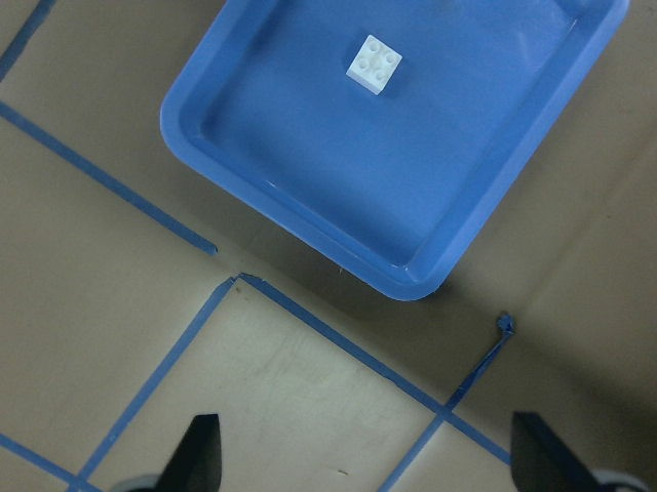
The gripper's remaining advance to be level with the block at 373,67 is 9.6 inches.
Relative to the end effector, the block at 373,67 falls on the right.
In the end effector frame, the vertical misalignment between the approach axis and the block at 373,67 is 6.9 inches up.
